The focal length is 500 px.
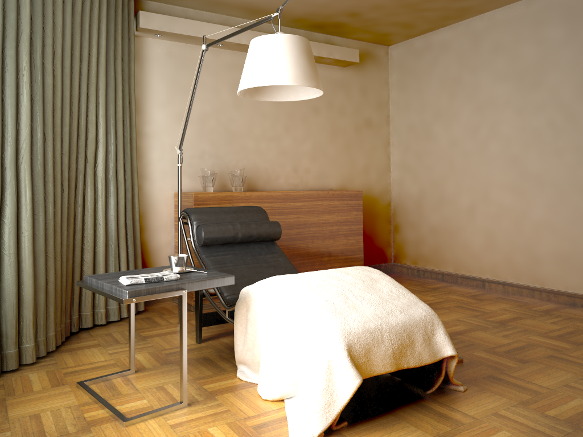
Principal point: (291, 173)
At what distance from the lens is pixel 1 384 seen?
2393 millimetres

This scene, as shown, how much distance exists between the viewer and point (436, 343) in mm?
2138

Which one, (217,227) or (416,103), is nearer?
(217,227)

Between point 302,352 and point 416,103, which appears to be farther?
point 416,103

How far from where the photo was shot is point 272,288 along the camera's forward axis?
2.27 meters

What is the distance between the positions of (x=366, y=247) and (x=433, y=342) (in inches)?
124

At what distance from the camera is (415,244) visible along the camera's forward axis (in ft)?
17.1

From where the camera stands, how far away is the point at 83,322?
3.30 metres

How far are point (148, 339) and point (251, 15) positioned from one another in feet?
9.42

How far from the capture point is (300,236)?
4.32m

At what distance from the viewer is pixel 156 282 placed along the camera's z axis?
7.13ft

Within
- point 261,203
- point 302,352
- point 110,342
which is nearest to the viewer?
point 302,352

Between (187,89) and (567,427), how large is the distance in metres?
3.49

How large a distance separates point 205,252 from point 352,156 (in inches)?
99.8

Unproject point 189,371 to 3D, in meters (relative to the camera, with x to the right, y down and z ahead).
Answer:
(-0.51, 1.00, 2.53)

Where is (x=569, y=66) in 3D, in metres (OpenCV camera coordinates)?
(2.15, -0.82, 3.88)

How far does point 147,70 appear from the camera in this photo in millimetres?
4101

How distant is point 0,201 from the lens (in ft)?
8.38

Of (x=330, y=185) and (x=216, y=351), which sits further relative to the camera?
(x=330, y=185)

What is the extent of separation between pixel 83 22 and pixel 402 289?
257cm

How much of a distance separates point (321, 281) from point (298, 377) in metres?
0.42

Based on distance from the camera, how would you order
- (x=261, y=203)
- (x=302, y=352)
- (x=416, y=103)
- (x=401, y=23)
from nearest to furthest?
(x=302, y=352) < (x=261, y=203) < (x=401, y=23) < (x=416, y=103)

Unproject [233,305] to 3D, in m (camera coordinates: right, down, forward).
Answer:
(-0.30, 0.70, 2.65)
